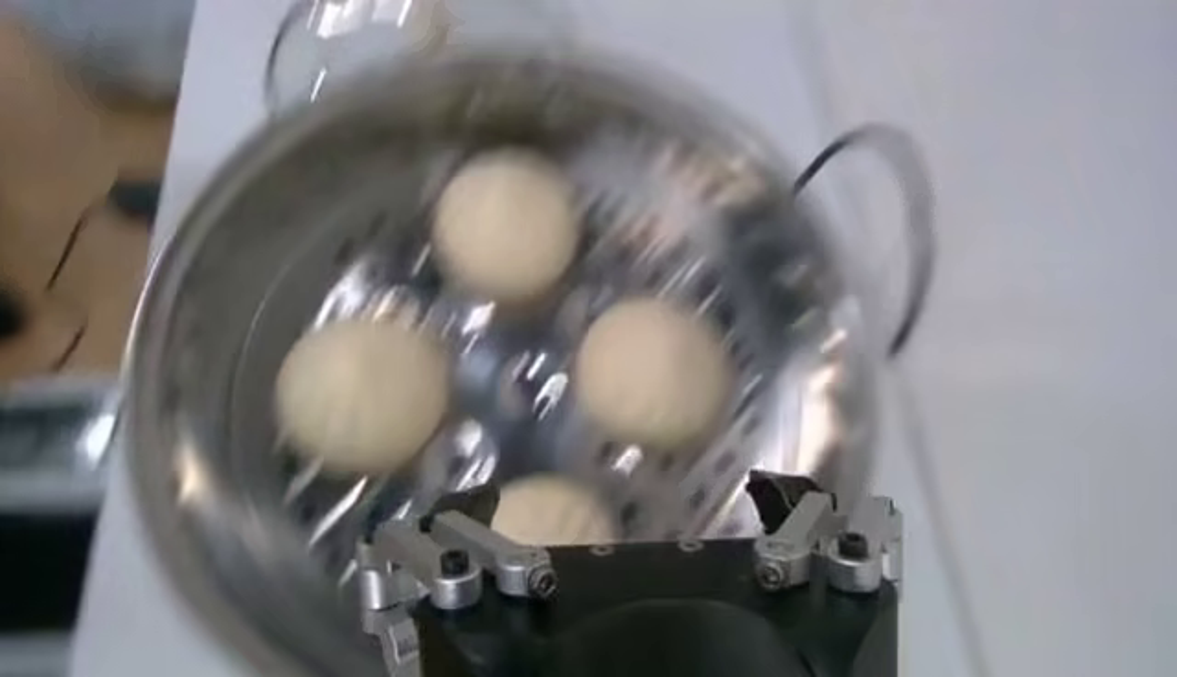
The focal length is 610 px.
Q1. So how far away from us is the steamer basket seen at (203, 313) in this picture?
[A] 10.5 in [B] 2.3 in [C] 4.9 in
A1. A

Q2. 3.8 in wide hole, the baozi seen at (504, 221) pass or not
[A] No [B] Yes
A2. B

Q3. Report the point-to-point distance between the steamer basket seen at (203, 313) and the baozi seen at (504, 221).
[A] 5.5 in [B] 3.0 in
A3. A

Q4. At what distance from the camera does the baozi seen at (504, 221) appear?
[A] 19.3 in [B] 11.7 in
A4. B

